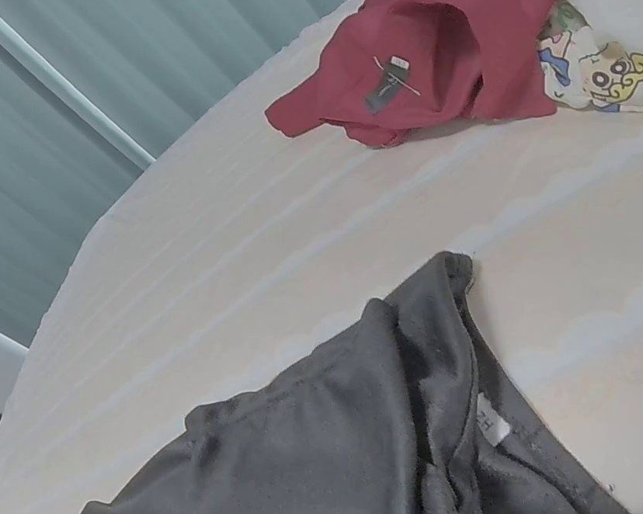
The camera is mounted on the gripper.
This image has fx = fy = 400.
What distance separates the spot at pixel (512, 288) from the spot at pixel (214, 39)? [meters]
1.551 meters
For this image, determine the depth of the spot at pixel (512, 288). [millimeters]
161 millimeters
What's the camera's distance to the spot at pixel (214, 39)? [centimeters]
140.6 centimeters
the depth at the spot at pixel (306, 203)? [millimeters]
342 millimeters
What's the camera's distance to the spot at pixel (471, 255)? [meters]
0.188 meters
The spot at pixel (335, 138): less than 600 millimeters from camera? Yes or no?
yes
